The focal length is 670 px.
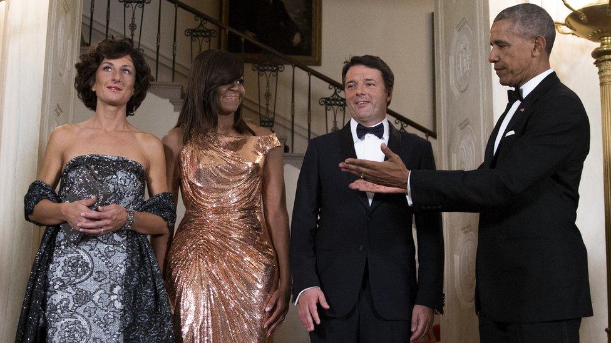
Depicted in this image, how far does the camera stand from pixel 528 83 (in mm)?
2301

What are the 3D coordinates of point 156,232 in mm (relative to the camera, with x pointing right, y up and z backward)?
(-567, -234, -2566)

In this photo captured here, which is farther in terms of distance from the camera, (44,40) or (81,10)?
(81,10)

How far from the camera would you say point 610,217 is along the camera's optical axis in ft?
9.12

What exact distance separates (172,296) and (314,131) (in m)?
5.83

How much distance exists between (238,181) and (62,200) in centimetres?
73

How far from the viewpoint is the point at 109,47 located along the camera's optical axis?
107 inches

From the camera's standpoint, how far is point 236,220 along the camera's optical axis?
284 centimetres

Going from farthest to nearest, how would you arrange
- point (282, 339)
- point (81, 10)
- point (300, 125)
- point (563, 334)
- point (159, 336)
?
point (300, 125) > point (282, 339) > point (81, 10) > point (159, 336) > point (563, 334)

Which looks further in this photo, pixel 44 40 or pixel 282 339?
pixel 282 339

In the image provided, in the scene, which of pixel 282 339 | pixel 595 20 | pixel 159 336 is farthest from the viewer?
pixel 282 339

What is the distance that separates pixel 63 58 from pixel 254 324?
170 centimetres

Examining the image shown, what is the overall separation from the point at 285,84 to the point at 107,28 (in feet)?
9.84

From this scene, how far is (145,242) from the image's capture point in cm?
255

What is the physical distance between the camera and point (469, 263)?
3.37m

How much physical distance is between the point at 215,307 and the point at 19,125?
1.18 m

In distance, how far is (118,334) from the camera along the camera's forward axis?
7.59 ft

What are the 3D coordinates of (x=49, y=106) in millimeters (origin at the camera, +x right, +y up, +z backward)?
(-1179, 300, -3104)

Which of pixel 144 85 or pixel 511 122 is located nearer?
pixel 511 122

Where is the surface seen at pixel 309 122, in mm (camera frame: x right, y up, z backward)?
(45, 543, -7488)

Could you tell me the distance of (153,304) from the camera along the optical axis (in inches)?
96.8

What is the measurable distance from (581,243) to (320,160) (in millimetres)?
1046

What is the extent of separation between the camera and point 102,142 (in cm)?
260
